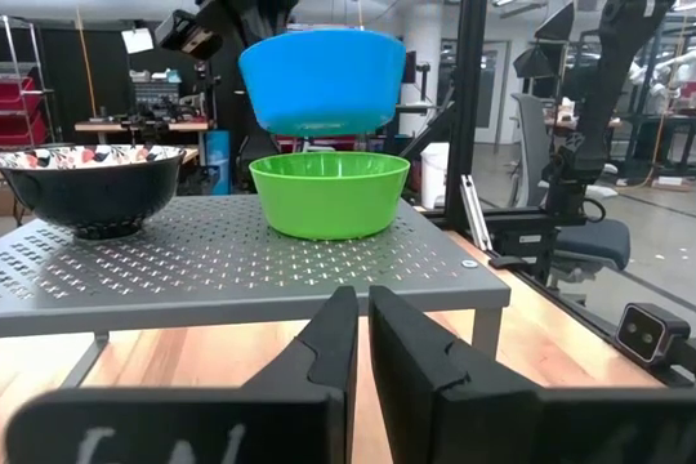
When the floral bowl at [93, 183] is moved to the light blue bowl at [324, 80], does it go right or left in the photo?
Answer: right
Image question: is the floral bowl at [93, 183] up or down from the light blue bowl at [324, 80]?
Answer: down
